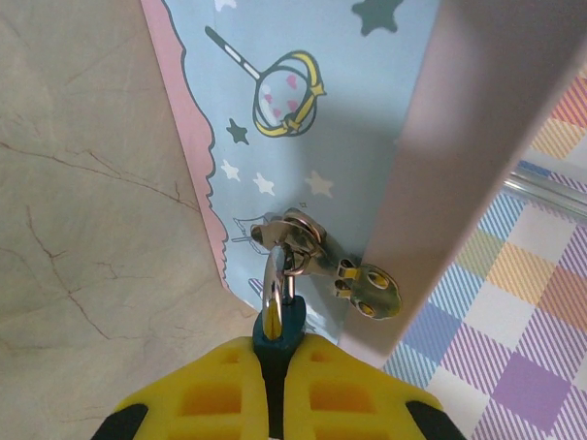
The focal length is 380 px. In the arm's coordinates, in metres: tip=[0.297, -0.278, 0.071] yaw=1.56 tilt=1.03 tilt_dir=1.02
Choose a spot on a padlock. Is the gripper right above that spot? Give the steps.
Padlock: pixel (281, 322)
Where the gripper would land: (127, 257)
Offset right in the image ≈ 0.004 m
Offset up in the image ≈ 0.012 m (measured parallel to the ground, though from here the point appears below the landing spot)
Image right, in the arm's axes = (cos(yaw), sin(yaw)) = (cos(1.56), sin(1.56)) = (0.011, 1.000)
Image up, in the arm's axes = (-sin(yaw), cos(yaw)) = (-1.000, 0.011)
Move = offset right * image right + offset up * image up = 0.004 * (0.011, 1.000) + 0.012 * (-1.000, 0.011) = (-0.012, 0.004) m
New position = tip + move = (0.297, -0.278) + (-0.012, 0.004) = (0.285, -0.274) m
Length of the move = sqrt((-0.012)^2 + 0.004^2) = 0.013 m
Lined up (within 0.02 m)? 0.013 < 0.02, so yes
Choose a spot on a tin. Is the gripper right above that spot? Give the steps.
Tin: pixel (335, 79)
Where the gripper would land: (127, 257)
Offset right in the image ≈ 0.025 m
Offset up in the image ≈ 0.060 m
Image right, in the arm's axes = (cos(yaw), sin(yaw)) = (cos(1.56), sin(1.56)) = (0.011, 1.000)
Image up, in the arm's axes = (-sin(yaw), cos(yaw)) = (-1.000, 0.011)
Move = offset right * image right + offset up * image up = 0.025 * (0.011, 1.000) + 0.060 * (-1.000, 0.011) = (-0.060, 0.026) m
New position = tip + move = (0.297, -0.278) + (-0.060, 0.026) = (0.237, -0.252) m
Length of the move = sqrt((-0.060)^2 + 0.026^2) = 0.065 m
Lined up (within 0.02 m)? 0.065 >= 0.02, so no
